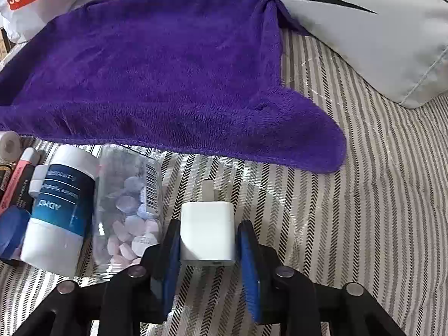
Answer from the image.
- I want to know how far the grey Nike bag located at <377, 0> is from the camera. I need it in m. Digits only.
= 0.117
- Check whether the width of the white charger plug located at <207, 236> is under 0.036 m. Write 1 for yes and 0 for no.
= 1
- How far apart are the grey Nike bag located at <377, 0> and the blue-and-white bottle located at <62, 209> in real space, point to point? I need it in m. Digits only.
= 0.269
- What's the distance to the white charger plug located at <207, 236> from the camera position? I need it in m. Digits only.
= 0.102
